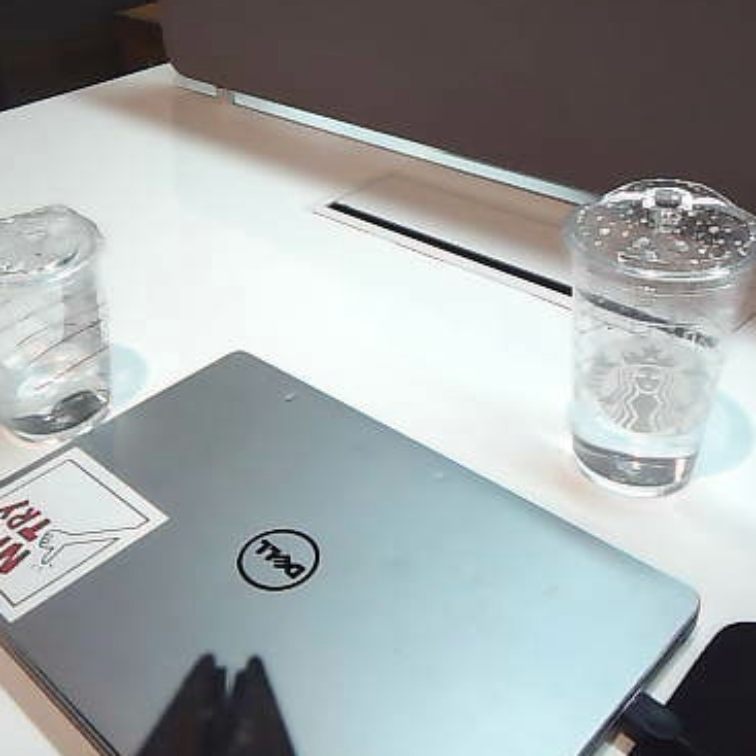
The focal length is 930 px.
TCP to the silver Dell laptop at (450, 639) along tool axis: 22 centimetres
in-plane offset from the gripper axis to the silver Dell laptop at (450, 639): 6 centimetres right / 25 centimetres down
